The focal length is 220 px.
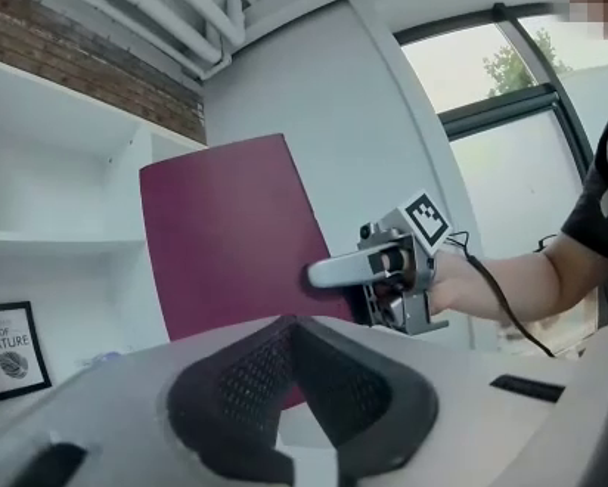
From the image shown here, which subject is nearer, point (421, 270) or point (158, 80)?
point (421, 270)

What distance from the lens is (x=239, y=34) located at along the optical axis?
0.765 metres

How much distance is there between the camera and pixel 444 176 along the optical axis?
0.774m

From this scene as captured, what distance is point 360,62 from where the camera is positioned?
33.14 inches

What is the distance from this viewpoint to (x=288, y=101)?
97.8cm

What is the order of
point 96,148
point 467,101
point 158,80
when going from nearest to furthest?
1. point 96,148
2. point 158,80
3. point 467,101

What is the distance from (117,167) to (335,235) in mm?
833

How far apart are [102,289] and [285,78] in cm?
121.5

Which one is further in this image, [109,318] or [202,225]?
[109,318]

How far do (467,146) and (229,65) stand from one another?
4.949 feet

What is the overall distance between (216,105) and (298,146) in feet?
2.175

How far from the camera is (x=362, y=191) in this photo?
0.903 meters

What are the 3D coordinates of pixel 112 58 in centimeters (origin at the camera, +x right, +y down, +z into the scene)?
(-86.2, -78.9, 58.3)

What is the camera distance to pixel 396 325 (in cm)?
23.0

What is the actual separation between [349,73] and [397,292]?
1.069m

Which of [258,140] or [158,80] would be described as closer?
[258,140]

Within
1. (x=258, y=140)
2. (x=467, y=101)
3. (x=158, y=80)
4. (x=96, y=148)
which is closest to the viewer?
(x=258, y=140)

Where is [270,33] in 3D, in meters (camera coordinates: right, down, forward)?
(-0.194, -1.265, 0.985)

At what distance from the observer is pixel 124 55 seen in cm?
63.9

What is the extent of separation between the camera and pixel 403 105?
80.6 centimetres

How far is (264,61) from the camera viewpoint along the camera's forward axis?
39.72 inches

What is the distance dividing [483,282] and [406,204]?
0.500 feet

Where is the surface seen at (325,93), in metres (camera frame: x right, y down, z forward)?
(0.110, -0.708, 0.914)
